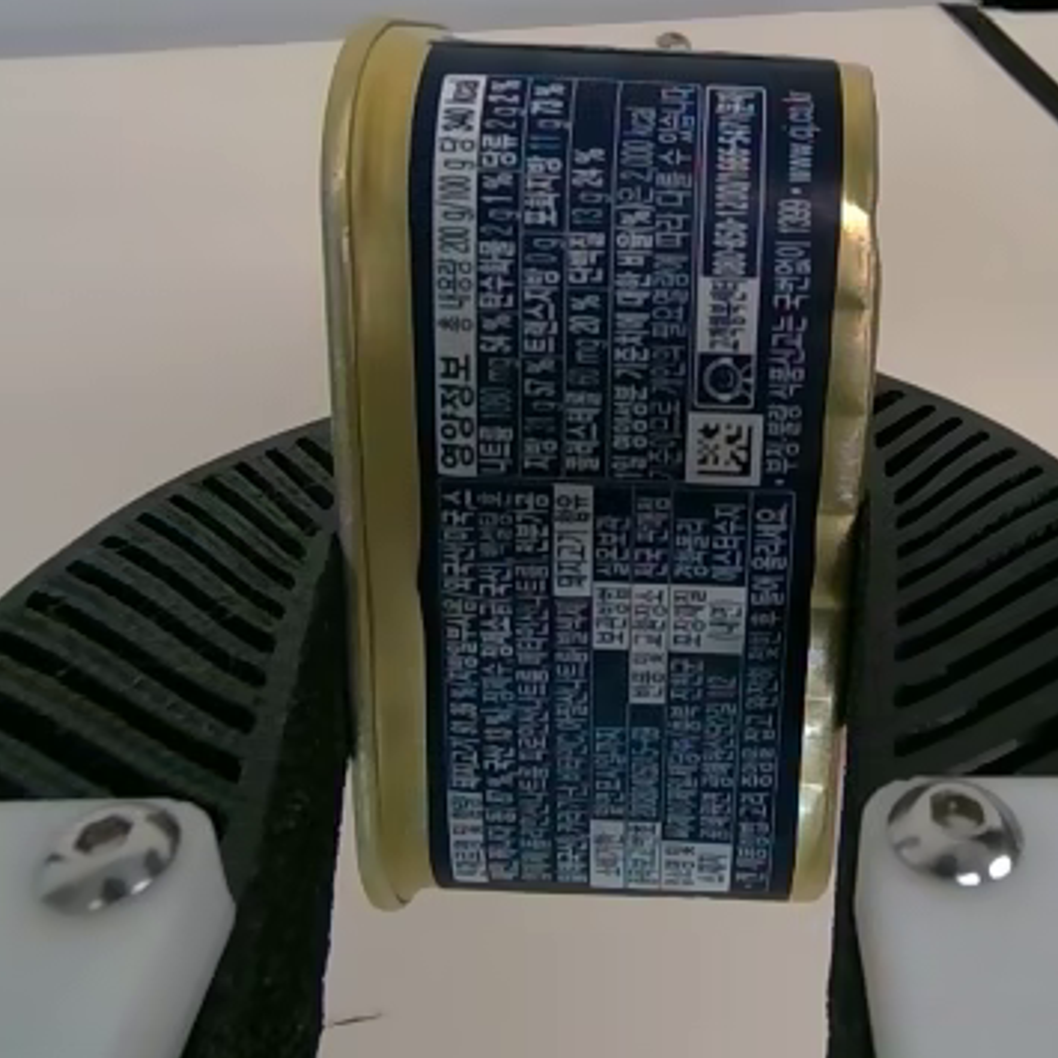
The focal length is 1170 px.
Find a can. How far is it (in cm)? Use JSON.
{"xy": [603, 254], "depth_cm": 9.9}
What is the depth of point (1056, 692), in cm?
8.5
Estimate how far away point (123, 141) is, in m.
0.360
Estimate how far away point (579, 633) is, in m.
0.107
